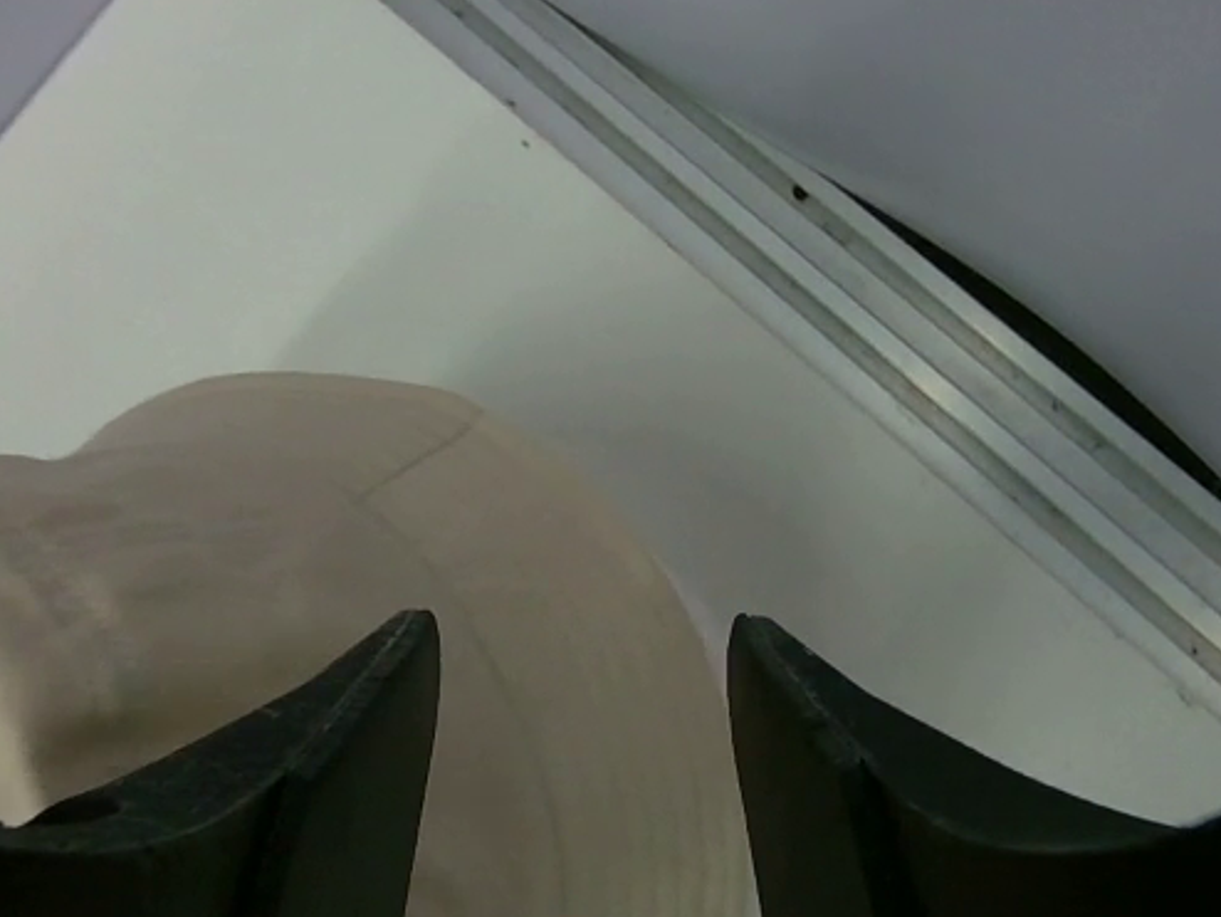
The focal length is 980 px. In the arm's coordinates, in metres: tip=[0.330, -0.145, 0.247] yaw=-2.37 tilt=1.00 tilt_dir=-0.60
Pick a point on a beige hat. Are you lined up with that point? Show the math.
Beige hat: at (21, 624)
Spot straight below the gripper: (670, 612)
Offset right in the picture ≈ -0.069 m
Offset up in the picture ≈ -0.002 m
Picture right, in the arm's axes = (cos(yaw), sin(yaw)) = (cos(-2.37), sin(-2.37)) = (-0.717, -0.697)
Picture up, in the arm's axes = (-sin(yaw), cos(yaw)) = (0.697, -0.717)
Move = offset right × picture right + offset up × picture up = -0.069 × (-0.717, -0.697) + (-0.002) × (0.697, -0.717) = (0.048, 0.050) m
New position = tip + move = (0.330, -0.145) + (0.048, 0.050) = (0.378, -0.095) m
Length of the move = √(0.048² + 0.050²) = 0.069 m
Lined up (within 0.02 m)? 0.069 ≥ 0.02, so no
